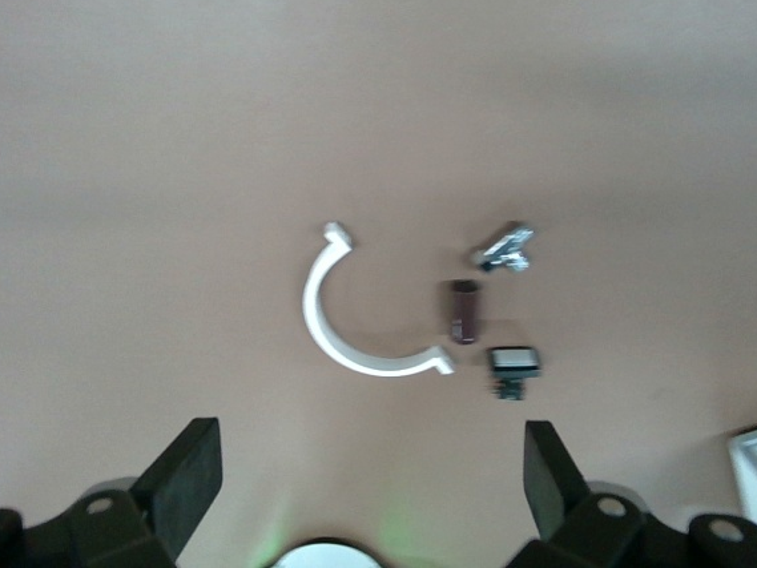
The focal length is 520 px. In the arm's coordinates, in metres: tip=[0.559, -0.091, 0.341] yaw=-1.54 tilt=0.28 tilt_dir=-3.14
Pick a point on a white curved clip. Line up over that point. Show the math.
White curved clip: pixel (431, 358)
Spot straight below the gripper: (395, 189)
Offset right in the image ≈ 0.034 m
Offset up in the image ≈ -0.179 m
Image right, in the arm's axes = (cos(yaw), sin(yaw)) = (cos(-1.54), sin(-1.54)) = (0.031, -1.000)
Image up, in the arm's axes = (-sin(yaw), cos(yaw)) = (1.000, 0.031)
Move = offset right * image right + offset up * image up = 0.034 * (0.031, -1.000) + (-0.179) * (1.000, 0.031) = (-0.178, -0.040) m
Goal = tip + move = (0.559, -0.091) + (-0.178, -0.040) = (0.381, -0.131) m
Length of the move = sqrt((-0.178)^2 + (-0.040)^2) = 0.182 m
Lined up already (within 0.02 m)? 0.182 >= 0.02, so no
